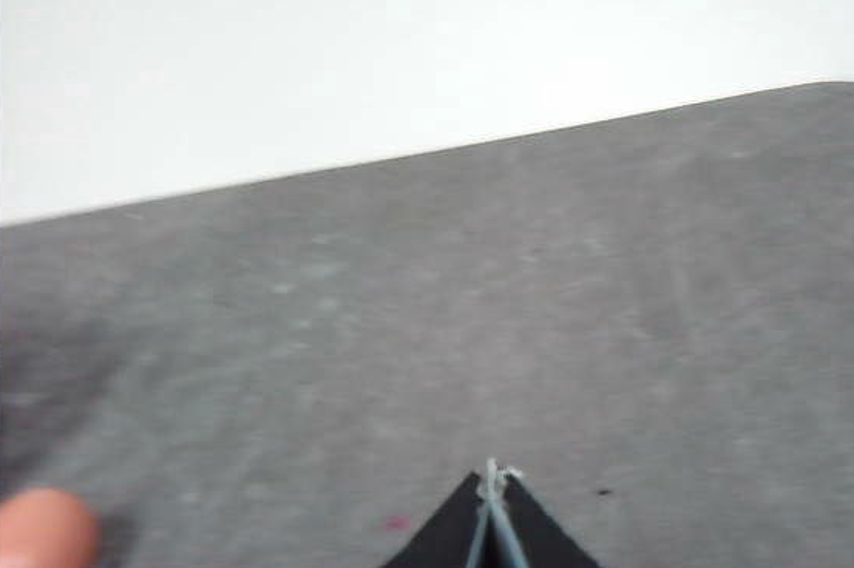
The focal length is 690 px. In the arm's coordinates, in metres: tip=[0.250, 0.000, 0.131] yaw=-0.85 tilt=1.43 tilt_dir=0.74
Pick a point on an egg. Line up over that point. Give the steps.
Egg: at (37, 554)
Where the gripper would land: below the picture
Gap right in the picture ≈ -0.192 m
Gap up in the picture ≈ 0.093 m
Picture right, in the arm's axes = (cos(yaw), sin(yaw)) = (cos(-0.85), sin(-0.85)) = (0.660, -0.751)
Picture up, in the arm's axes = (-sin(yaw), cos(yaw)) = (0.751, 0.660)
Move = gap right × picture right + gap up × picture up = -0.192 × (0.660, -0.751) + 0.093 × (0.751, 0.660) = (-0.057, 0.206) m
Target = tip + move = (0.250, 0.000) + (-0.057, 0.206) = (0.193, 0.206) m
Distance to move = √((-0.057)² + 0.206²) = 0.214 m
Lined up before the move (within 0.02 m)? 0.214 ≥ 0.02, so no
